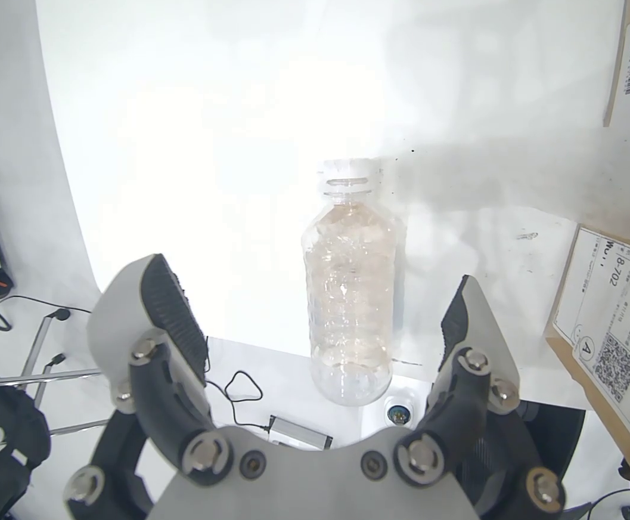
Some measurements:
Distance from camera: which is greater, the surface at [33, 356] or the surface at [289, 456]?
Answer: surface at [33, 356]
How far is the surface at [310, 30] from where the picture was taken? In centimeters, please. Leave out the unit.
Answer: 18.8
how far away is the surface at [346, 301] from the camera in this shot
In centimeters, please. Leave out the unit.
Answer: 20.3
